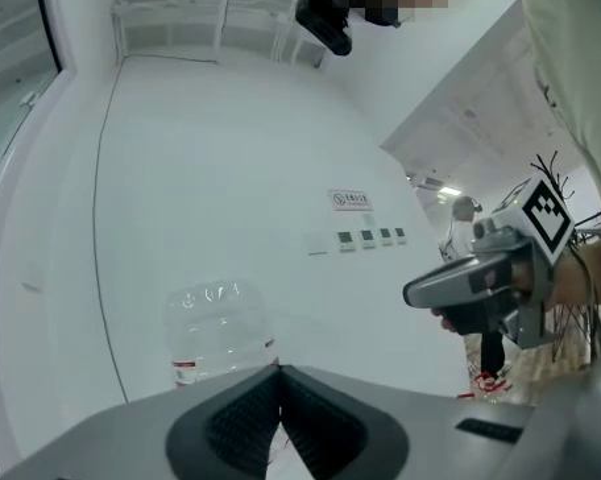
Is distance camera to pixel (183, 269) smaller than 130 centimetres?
yes
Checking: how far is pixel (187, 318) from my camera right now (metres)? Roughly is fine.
0.32
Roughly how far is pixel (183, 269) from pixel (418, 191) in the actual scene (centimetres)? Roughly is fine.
466
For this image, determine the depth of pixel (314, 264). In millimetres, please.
767
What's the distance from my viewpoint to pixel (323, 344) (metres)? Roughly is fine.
0.65
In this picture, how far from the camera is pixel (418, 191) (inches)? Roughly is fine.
159
